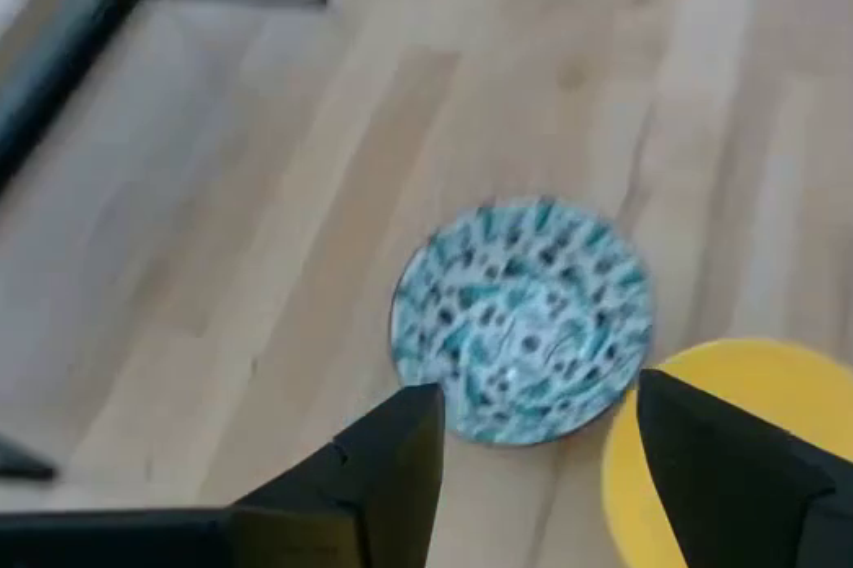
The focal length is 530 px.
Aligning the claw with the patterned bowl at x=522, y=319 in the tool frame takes 1cm right and 5cm down.
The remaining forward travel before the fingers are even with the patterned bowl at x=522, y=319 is 17cm.
